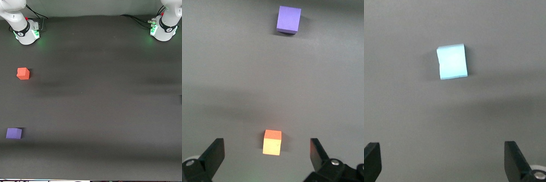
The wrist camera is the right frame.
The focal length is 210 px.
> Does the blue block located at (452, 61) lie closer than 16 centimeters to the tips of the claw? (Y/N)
N.
